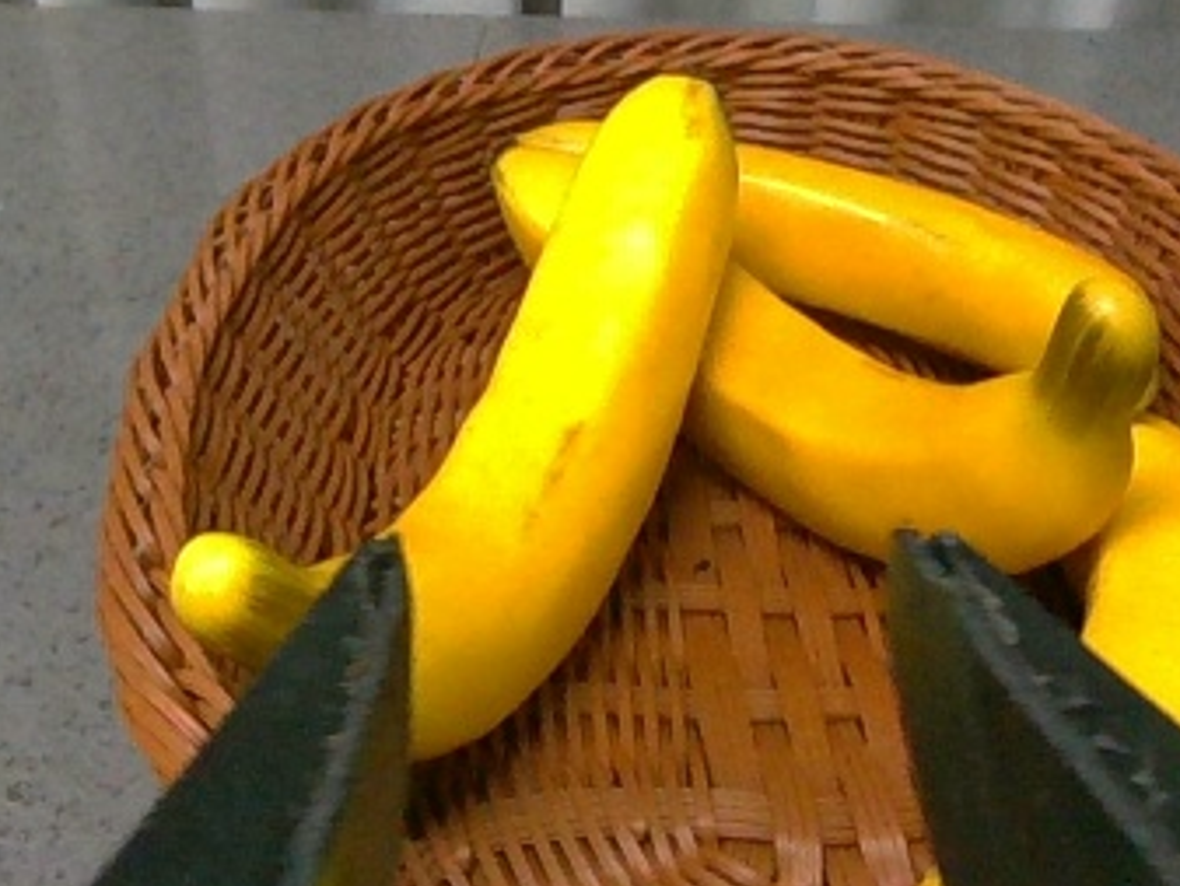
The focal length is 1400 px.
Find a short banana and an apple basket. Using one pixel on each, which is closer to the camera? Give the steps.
Short banana: pixel (943, 271), depth ~ 36.0 cm
Apple basket: pixel (663, 877), depth ~ 24.9 cm
Comparison: 24.9 < 36.0
Answer: apple basket
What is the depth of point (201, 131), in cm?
53.7
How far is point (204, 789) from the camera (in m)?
0.072
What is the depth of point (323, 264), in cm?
36.5
